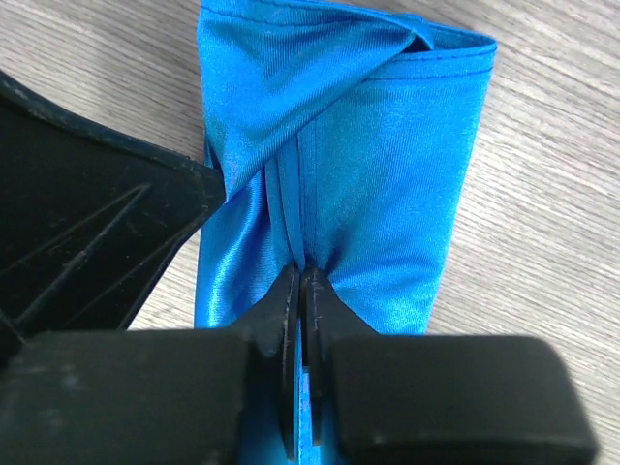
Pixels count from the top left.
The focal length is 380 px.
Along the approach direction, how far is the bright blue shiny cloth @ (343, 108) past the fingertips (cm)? 2.2
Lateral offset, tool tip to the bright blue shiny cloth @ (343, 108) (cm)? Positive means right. 1.3
